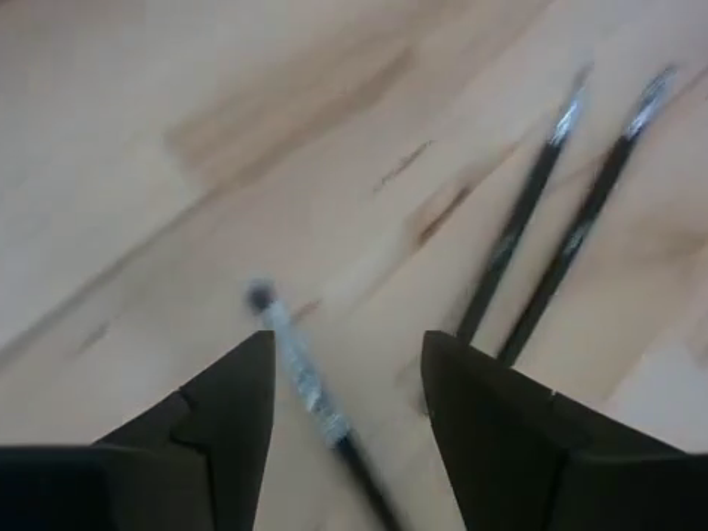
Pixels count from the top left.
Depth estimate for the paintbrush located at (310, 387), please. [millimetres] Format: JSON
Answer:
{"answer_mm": 135}
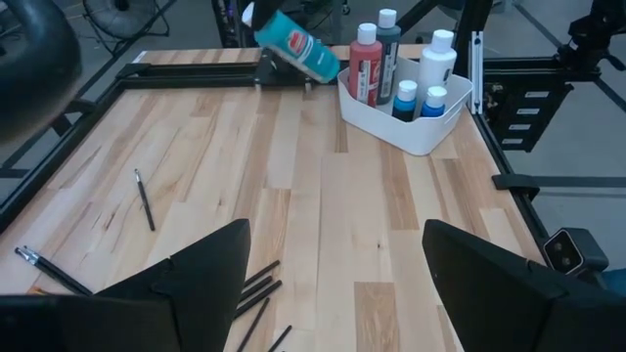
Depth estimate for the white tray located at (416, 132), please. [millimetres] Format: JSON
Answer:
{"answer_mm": 480}
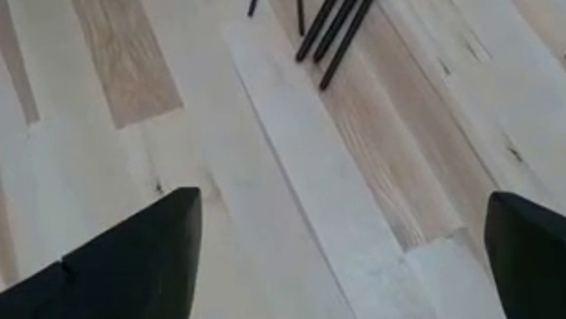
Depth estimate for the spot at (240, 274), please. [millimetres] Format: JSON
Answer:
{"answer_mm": 356}
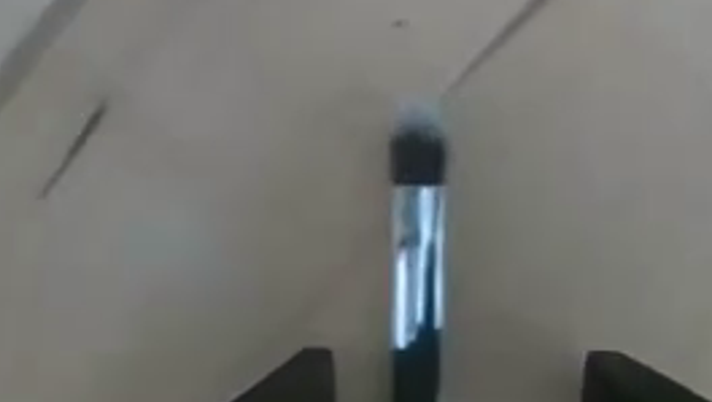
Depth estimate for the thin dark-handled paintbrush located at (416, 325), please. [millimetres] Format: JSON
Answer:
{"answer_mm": 104}
